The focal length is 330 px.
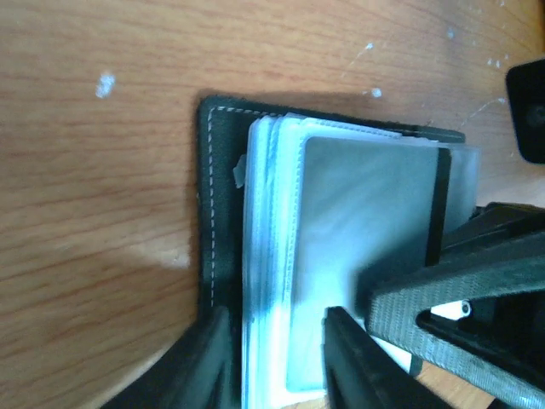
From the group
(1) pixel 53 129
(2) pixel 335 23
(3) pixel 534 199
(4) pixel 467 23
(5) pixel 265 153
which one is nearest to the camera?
(1) pixel 53 129

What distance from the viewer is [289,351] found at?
0.342 feet

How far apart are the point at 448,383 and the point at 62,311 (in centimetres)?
25.2

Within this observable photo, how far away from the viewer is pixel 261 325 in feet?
0.329

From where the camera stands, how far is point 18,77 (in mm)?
67

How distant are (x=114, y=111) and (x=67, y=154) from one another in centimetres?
1.5

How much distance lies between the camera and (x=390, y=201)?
11.2 centimetres

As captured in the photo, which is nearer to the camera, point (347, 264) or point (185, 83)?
point (185, 83)

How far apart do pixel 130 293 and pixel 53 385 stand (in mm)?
26

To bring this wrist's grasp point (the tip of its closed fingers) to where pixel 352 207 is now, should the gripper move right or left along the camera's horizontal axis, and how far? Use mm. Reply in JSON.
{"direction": "right", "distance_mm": 25}

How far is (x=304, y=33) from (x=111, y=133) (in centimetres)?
7.1

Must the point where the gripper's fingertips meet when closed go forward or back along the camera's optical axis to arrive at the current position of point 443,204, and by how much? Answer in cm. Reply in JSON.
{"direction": "forward", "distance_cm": 2.9}

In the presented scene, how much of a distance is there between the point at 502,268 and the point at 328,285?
5.2 centimetres

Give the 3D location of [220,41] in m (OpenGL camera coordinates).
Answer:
(-0.014, 0.046, -0.092)

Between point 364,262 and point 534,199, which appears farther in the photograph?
point 534,199

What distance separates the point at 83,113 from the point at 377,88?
0.363 feet

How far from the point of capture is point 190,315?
98mm

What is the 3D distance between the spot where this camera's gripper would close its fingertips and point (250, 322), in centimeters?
0.8

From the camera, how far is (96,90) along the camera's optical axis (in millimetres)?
76

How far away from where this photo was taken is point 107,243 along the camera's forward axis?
0.082m

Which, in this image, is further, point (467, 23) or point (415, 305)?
point (467, 23)

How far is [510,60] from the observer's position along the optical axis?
21.7 cm

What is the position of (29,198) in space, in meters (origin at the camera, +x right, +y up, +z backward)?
(-0.052, 0.001, -0.071)

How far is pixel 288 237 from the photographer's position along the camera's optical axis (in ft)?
0.320

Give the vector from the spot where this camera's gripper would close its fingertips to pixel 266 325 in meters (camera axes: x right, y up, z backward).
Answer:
(-0.002, -0.001, -0.005)

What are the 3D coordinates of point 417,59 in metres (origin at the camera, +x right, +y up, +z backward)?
(0.068, 0.067, -0.152)

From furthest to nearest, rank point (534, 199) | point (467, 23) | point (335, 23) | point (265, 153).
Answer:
point (534, 199), point (467, 23), point (335, 23), point (265, 153)
